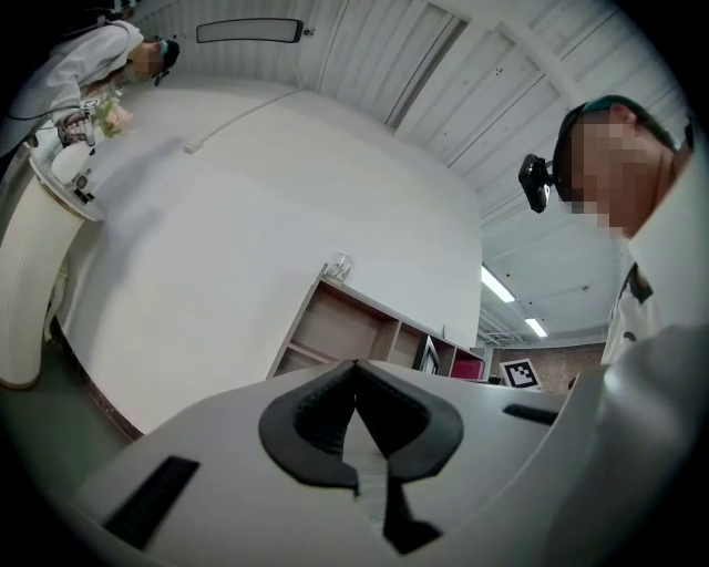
[request] If you measured from the camera, would the spot at x=475, y=227 or the spot located at x=334, y=326 be closer? Tell me briefly.
[reply] That's the spot located at x=334, y=326.
[request] distance the spot at x=372, y=135 and the spot located at x=334, y=326
Report lengths in millimeters. Tell me briefly.
[reply] About 1406 millimetres apart.
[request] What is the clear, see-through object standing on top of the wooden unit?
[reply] A glass container
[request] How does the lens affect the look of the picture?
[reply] The wide-angle lens bends straight lines and leaves the corners dark.
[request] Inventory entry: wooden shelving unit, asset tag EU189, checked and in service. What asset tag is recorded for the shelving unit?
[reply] The asset tag recorded for the shelving unit is EU189.
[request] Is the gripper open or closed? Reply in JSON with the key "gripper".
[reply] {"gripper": "closed"}
